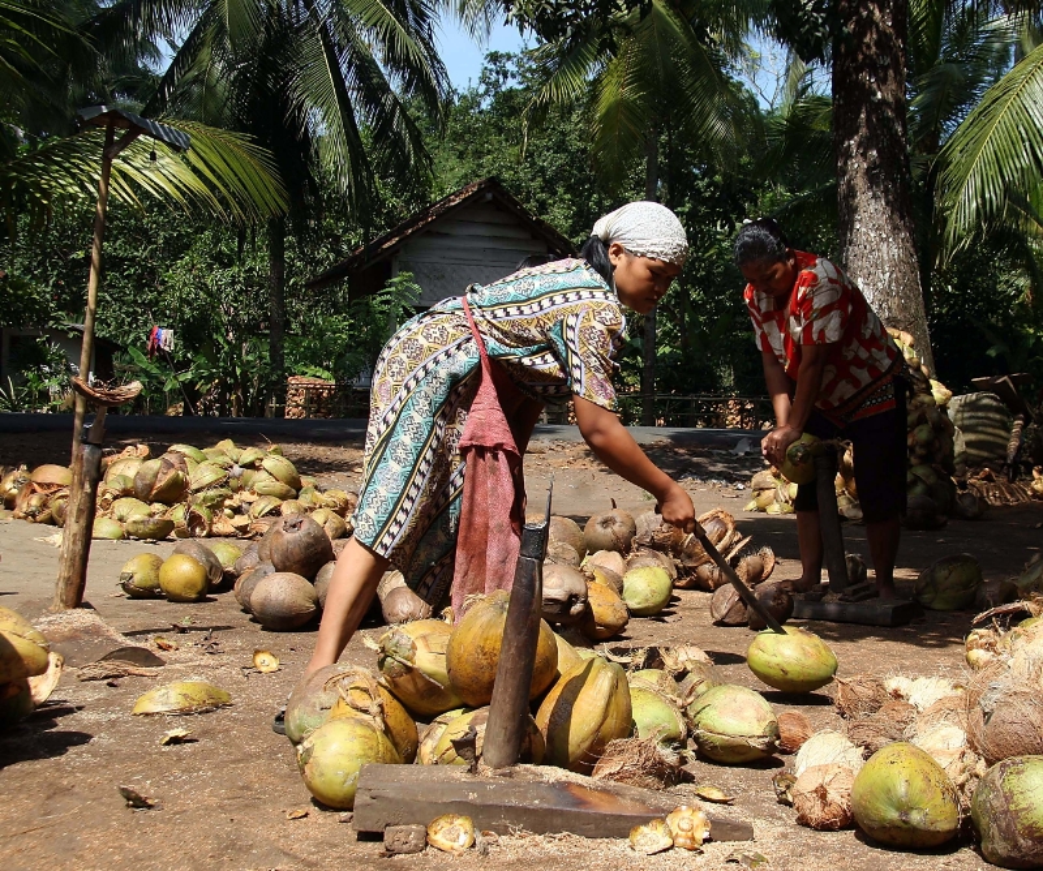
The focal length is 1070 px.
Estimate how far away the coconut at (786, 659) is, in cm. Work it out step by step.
Opposite edges: (746, 659), (837, 659)
True size ≈ 28.5 cm
Size in pixels = 837 - 746 = 91 px
Distance from the camera = focal length × true size / size in pixels = 1070 × 28.5 / 91 = 335.1 cm
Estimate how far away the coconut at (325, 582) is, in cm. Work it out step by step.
Opposite edges: (333, 560), (319, 609)
True size ≈ 22.2 cm
Size in pixels = √((333 - 319)² + (609 - 560)²) = 51 px
Distance from the camera = focal length × true size / size in pixels = 1070 × 22.2 / 51 = 465.8 cm
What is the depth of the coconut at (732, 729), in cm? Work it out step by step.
Opposite edges: (688, 724), (778, 724)
True size ≈ 23.7 cm
Size in pixels = 778 - 688 = 90 px
Distance from the camera = focal length × true size / size in pixels = 1070 × 23.7 / 90 = 281.8 cm
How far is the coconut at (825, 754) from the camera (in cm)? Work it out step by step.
Opposite edges: (796, 755), (863, 751)
True size ≈ 16.4 cm
Size in pixels = √((863 - 796)² + (755 - 751)²) = 67 px
Distance from the camera = focal length × true size / size in pixels = 1070 × 16.4 / 67 = 261.9 cm
